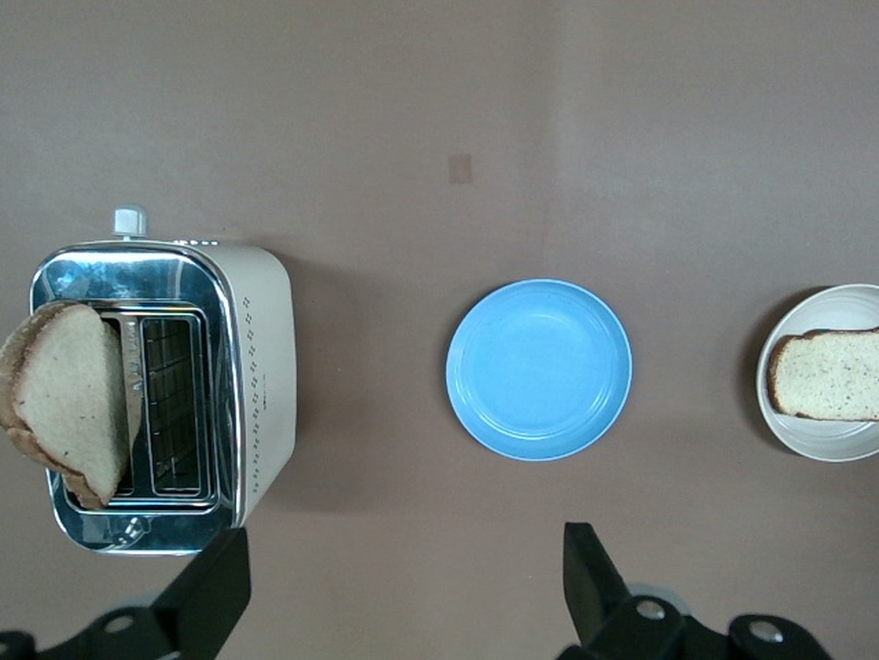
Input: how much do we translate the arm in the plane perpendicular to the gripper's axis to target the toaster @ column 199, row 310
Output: left 17.0 cm, up 6.1 cm
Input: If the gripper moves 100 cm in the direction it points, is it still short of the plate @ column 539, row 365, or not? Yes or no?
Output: no
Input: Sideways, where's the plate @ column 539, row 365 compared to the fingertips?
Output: right 11.4 cm
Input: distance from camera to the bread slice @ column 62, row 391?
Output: 35.6 cm
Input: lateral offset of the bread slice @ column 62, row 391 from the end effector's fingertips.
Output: left 24.7 cm
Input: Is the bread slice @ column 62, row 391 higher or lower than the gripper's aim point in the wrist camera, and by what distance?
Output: up 0.8 cm
